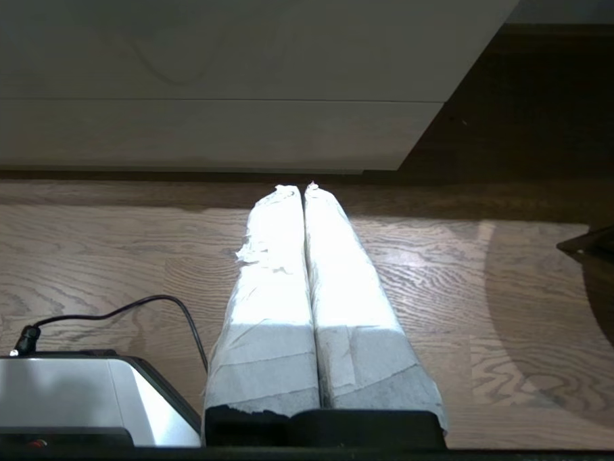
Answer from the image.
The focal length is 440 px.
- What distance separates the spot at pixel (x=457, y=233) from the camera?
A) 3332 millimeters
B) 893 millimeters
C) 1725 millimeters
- B)
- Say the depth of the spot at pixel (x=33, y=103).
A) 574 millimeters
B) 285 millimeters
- A)
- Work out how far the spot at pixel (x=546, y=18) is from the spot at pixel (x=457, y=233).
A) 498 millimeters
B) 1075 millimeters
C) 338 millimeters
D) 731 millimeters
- A)
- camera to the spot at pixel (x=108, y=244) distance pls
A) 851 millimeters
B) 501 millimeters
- A)
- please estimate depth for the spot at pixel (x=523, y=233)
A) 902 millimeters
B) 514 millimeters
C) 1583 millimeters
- A)
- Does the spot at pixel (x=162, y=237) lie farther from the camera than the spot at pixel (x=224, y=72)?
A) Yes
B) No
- A)
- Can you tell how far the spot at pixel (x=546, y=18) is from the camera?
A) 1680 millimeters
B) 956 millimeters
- B)
